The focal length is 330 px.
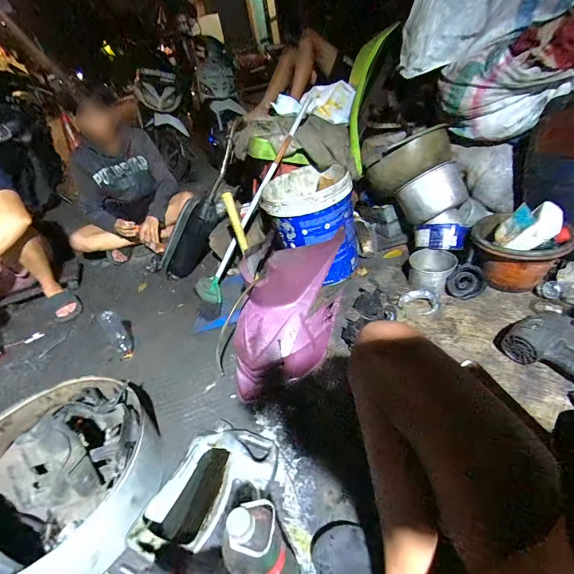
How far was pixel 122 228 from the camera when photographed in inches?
60.90

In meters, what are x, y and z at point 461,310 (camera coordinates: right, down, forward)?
(0.529, 0.072, 0.993)

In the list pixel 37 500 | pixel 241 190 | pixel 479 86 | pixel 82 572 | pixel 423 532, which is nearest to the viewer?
pixel 423 532

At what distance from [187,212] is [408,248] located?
2.963 feet

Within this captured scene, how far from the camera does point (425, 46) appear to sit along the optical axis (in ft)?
3.404

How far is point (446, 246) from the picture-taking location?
1.112m

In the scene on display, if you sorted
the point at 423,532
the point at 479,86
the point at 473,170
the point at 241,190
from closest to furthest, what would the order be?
the point at 423,532, the point at 479,86, the point at 473,170, the point at 241,190

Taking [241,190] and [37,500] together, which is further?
[241,190]

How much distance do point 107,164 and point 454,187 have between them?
161.0 centimetres

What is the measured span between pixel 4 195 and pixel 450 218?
5.028 ft

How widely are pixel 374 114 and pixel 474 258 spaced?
752mm

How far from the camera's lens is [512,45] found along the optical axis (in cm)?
104.2

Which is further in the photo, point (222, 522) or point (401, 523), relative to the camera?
point (222, 522)

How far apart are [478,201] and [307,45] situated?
1198 millimetres

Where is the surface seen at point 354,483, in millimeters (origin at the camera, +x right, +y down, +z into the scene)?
(142, 411, 685)

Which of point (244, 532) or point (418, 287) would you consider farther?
point (418, 287)

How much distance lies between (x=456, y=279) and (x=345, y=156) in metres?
0.571

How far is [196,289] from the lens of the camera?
1352 mm

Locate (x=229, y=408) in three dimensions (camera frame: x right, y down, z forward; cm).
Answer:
(-16.0, 33.6, 90.8)

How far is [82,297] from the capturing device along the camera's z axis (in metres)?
1.528

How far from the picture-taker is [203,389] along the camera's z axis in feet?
3.166

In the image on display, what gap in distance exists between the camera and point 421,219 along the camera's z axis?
113.5cm

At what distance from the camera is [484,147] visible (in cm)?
111.2
